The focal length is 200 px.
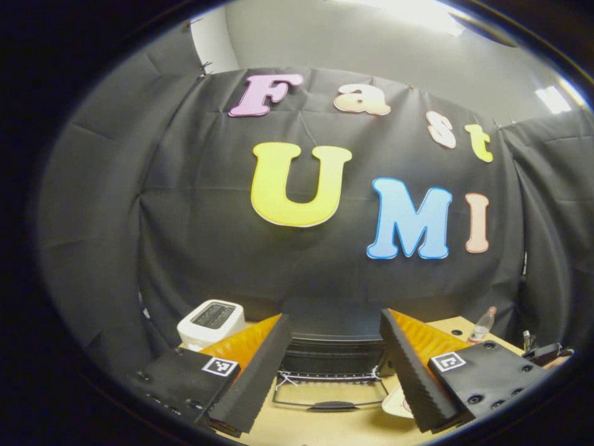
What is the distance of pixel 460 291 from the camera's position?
2.122ft

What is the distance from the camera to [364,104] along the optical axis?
71.9cm

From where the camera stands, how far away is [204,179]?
71.6 cm

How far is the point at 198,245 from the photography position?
0.717 m

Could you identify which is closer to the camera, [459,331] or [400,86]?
[459,331]

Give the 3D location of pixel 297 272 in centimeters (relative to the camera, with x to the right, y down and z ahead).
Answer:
(0.0, 20.3, 70.0)

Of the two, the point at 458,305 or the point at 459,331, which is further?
the point at 458,305

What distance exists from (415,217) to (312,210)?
40.1cm

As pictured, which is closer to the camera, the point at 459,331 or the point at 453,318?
the point at 459,331

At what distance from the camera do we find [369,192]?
0.681 meters

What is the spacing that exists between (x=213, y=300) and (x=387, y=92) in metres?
1.237

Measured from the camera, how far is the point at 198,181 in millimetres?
715

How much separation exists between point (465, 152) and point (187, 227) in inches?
52.72

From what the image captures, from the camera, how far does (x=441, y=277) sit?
2.161 ft

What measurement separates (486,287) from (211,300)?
1278 mm

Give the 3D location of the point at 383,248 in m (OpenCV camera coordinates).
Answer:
(0.321, 0.109, 0.679)

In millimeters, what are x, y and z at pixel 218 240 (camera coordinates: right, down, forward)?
(-301, 71, 712)

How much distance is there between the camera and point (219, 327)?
408mm

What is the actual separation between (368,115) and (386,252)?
26.24 inches

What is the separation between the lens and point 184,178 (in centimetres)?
71.4

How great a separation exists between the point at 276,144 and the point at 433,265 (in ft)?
2.784
